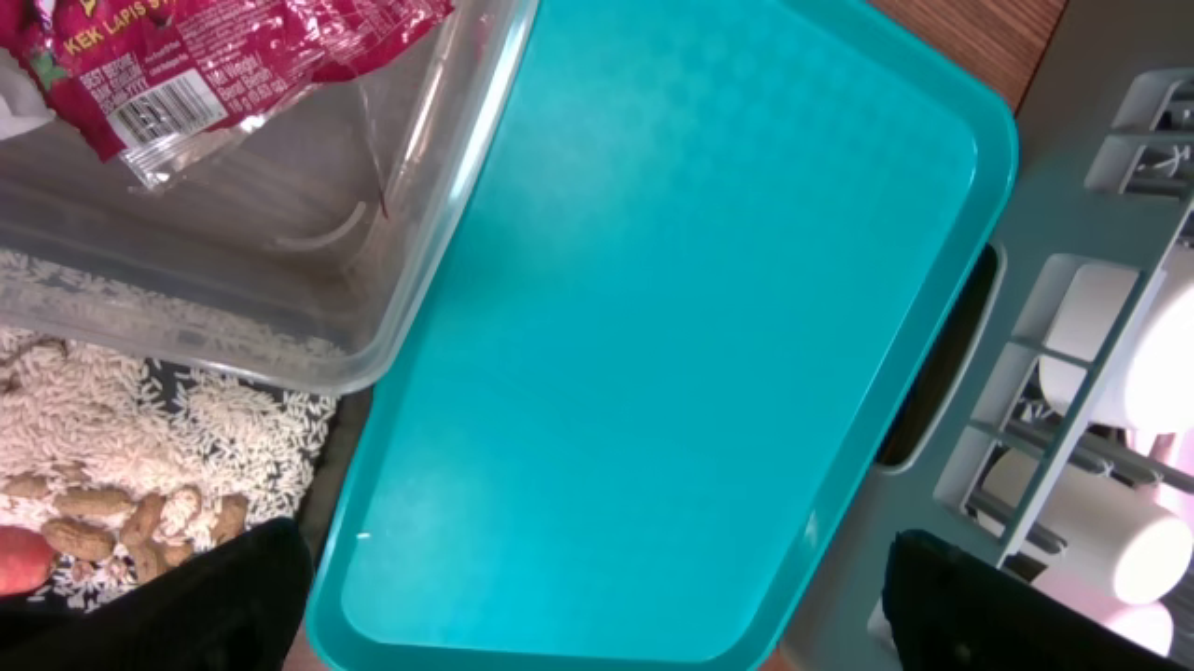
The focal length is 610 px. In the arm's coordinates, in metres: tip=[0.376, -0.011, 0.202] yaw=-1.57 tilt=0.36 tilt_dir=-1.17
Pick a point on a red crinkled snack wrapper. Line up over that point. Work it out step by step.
Red crinkled snack wrapper: at (152, 68)
Where the gripper would land: (452, 276)
Offset right in the picture ≈ -0.095 m
Offset up in the picture ≈ 0.083 m
Picture right, in the arm's axes = (cos(yaw), sin(yaw)) = (cos(-1.57), sin(-1.57)) = (0.001, -1.000)
Picture up, in the arm's axes = (-sin(yaw), cos(yaw)) = (1.000, 0.001)
Move = offset right · picture right + offset up · picture up = -0.095 · (0.001, -1.000) + 0.083 · (1.000, 0.001) = (0.083, 0.095) m
New position = tip + move = (0.376, -0.011) + (0.083, 0.095) = (0.459, 0.084) m
Length of the move = √(0.083² + 0.095²) = 0.126 m
Lined up before the move (within 0.02 m)? 0.126 ≥ 0.02, so no
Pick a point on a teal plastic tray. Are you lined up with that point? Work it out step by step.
Teal plastic tray: at (739, 194)
Where the gripper would land: (452, 276)
Offset right in the picture ≈ 0.148 m
Offset up in the picture ≈ 0.035 m
Picture right, in the arm's axes = (cos(yaw), sin(yaw)) = (cos(-1.57), sin(-1.57)) = (0.001, -1.000)
Picture up, in the arm's axes = (-sin(yaw), cos(yaw)) = (1.000, 0.001)
Move = offset right · picture right + offset up · picture up = 0.148 · (0.001, -1.000) + 0.035 · (1.000, 0.001) = (0.035, -0.148) m
New position = tip + move = (0.376, -0.011) + (0.035, -0.148) = (0.411, -0.159) m
Length of the move = √(0.035² + (-0.148)²) = 0.152 m
Lined up (within 0.02 m)? 0.152 ≥ 0.02, so no
